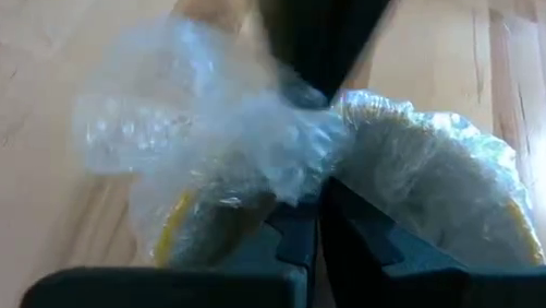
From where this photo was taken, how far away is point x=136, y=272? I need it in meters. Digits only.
0.037
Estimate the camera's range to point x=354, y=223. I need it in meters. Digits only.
0.074
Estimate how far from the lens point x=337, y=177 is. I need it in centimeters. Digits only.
10.5
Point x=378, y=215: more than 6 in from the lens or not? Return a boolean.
false
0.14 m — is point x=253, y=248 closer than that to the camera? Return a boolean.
true
